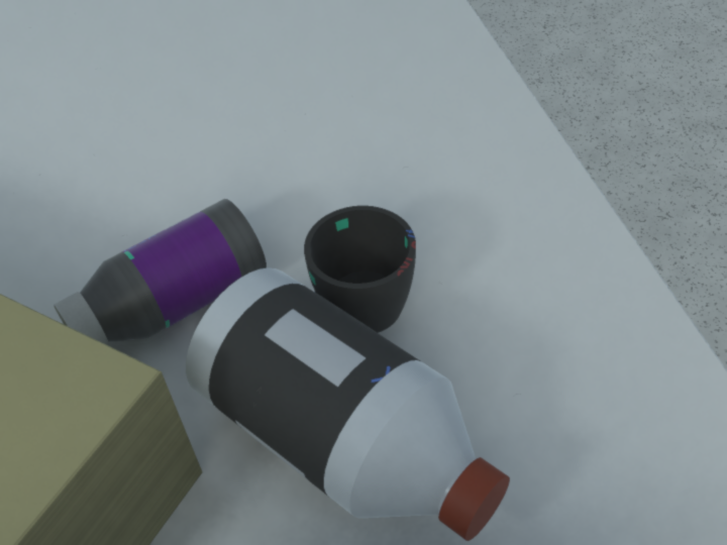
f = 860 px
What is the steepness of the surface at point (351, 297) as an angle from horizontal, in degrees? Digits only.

87

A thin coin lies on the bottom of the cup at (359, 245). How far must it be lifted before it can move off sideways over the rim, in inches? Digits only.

1.6

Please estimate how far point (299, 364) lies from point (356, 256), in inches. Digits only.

4.6

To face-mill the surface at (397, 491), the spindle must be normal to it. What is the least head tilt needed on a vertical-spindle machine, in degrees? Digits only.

68

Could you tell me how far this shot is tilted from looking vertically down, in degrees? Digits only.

41

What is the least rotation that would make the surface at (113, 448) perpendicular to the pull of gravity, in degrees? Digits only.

90

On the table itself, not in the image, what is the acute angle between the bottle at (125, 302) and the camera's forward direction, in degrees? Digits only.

57

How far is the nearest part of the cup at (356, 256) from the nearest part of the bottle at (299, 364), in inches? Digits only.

0.3

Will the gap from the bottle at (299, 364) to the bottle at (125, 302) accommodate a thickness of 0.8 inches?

Yes

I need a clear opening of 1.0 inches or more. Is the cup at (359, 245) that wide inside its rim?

Yes

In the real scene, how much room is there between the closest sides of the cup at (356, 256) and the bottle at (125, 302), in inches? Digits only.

1.0

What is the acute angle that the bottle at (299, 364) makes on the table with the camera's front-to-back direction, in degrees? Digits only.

46

